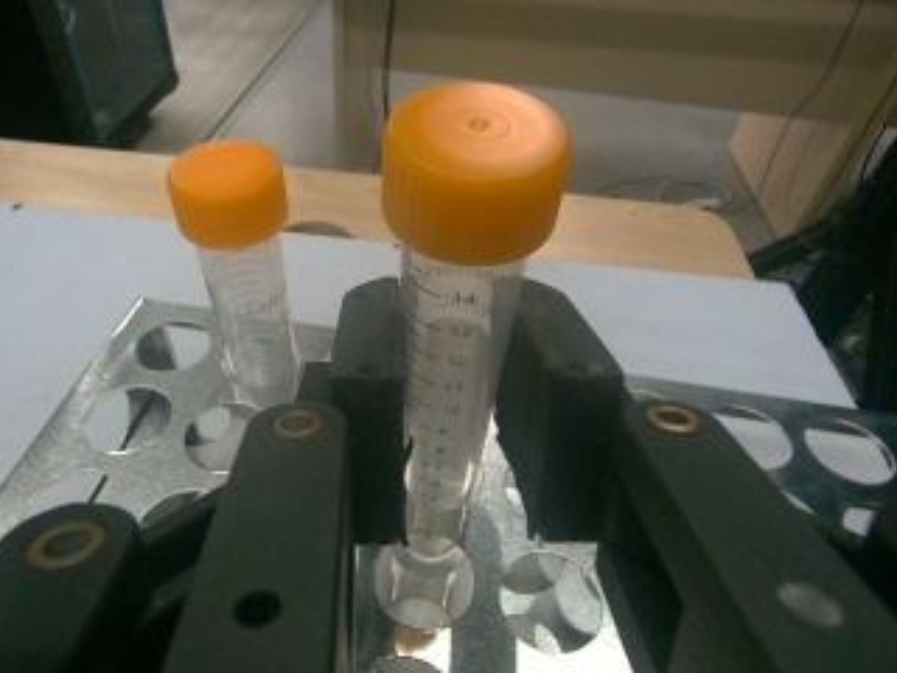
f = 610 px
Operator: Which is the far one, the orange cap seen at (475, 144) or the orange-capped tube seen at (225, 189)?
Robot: the orange-capped tube
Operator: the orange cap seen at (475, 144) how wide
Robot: approximately 1.8 cm
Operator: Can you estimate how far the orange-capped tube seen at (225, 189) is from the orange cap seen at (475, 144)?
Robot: approximately 6.1 cm
